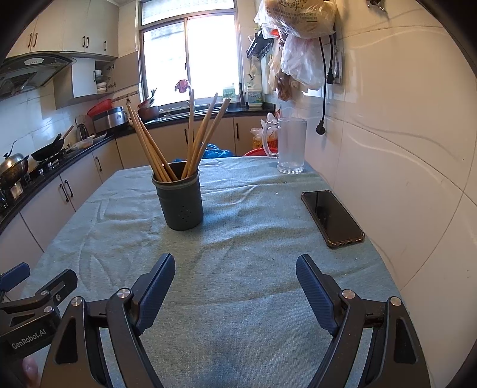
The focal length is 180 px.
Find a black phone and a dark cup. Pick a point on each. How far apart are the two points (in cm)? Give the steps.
Black phone: at (338, 228), depth ≈ 28.8 cm
Dark cup: at (179, 198), depth ≈ 28.3 cm
Offset in the image plane ≈ 27.8 cm
Depth offset = 28.8 - 28.3 = 0.5 cm
Total distance = √(offset in the image plane² + depth offset²) = √(27.8² + 0.5²) = 27.8 cm
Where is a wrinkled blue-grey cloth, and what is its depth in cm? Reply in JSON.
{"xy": [235, 321], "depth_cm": 18.3}
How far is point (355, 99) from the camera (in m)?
0.39
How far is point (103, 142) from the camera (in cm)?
118.1
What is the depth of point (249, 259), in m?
0.26
